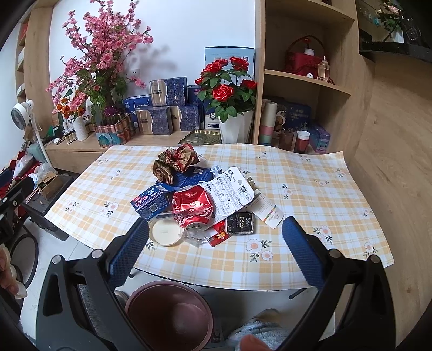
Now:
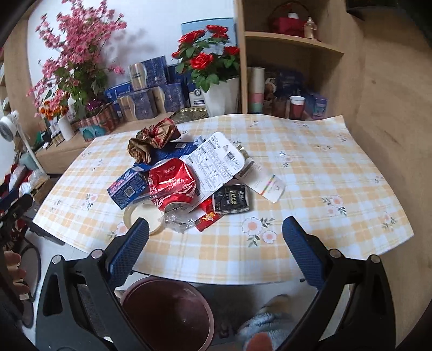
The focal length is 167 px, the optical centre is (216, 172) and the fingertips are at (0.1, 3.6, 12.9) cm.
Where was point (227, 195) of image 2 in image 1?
[237, 220]
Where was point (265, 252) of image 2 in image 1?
[263, 266]
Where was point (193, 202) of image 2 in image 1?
[209, 223]
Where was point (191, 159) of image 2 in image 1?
[210, 187]
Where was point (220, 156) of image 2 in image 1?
[234, 188]
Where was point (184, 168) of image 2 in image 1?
[204, 195]
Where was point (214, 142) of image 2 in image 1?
[230, 175]
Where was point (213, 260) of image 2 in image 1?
[221, 270]
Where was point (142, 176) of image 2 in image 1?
[166, 196]
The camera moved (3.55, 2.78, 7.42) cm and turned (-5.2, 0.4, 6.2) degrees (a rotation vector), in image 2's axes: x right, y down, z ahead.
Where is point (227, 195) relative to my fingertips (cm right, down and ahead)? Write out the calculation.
In image 1: (237, 220)
Lens distortion: too large to triangulate
Depth: about 31.1 cm
Right of the camera = (x - centre x) * depth / focal length = (227 - 216) * 31.1 / 167 = 2.0 cm
Down from the camera = (y - centre y) * depth / focal length = (195 - 172) * 31.1 / 167 = 4.3 cm
Offset = (right, down, depth) - fingertips = (2.0, 4.3, 31.1) - (0.1, 3.6, 12.9) = (1.9, 0.7, 18.2) cm
Between the fingers? no
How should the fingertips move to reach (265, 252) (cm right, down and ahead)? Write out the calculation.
In image 1: (263, 266)
Lens distortion: too large to triangulate
Depth: about 25.3 cm
Right of the camera: about 8.4 cm
Down from the camera: about 13.5 cm
Offset = (right, down, depth) - fingertips = (8.4, 13.5, 25.3) - (0.1, 3.6, 12.9) = (8.3, 9.9, 12.4) cm
Between the fingers? no
